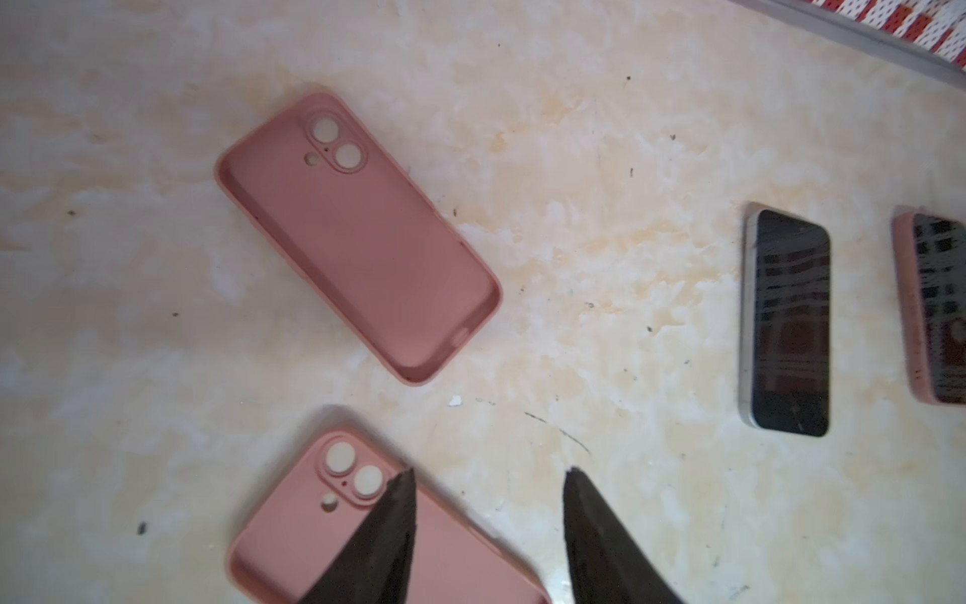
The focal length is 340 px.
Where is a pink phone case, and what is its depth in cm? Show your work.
Position in the image: (353, 225)
Edges: (263, 124), (462, 345)
Apparent span = √((462 − 263)² + (345 − 124)²) = 297 px
Real span ≈ 15.3 cm
Distance = focal length × real span ÷ apparent span = 340 × 15.3 ÷ 297 = 17.5 cm
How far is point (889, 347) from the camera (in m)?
0.273
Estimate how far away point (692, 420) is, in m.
0.221
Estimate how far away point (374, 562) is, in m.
0.063
